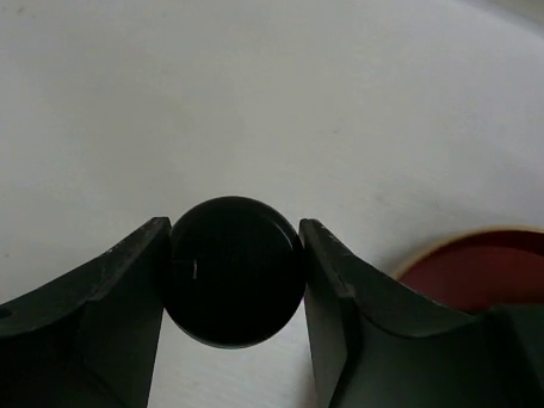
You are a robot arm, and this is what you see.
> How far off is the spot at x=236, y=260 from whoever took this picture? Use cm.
12.6 cm
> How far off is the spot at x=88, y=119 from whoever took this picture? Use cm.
30.9 cm
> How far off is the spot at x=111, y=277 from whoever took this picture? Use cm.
9.4 cm
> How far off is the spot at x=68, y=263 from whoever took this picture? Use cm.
28.4 cm
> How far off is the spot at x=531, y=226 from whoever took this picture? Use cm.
36.6 cm
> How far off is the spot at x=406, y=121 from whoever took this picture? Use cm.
36.5 cm
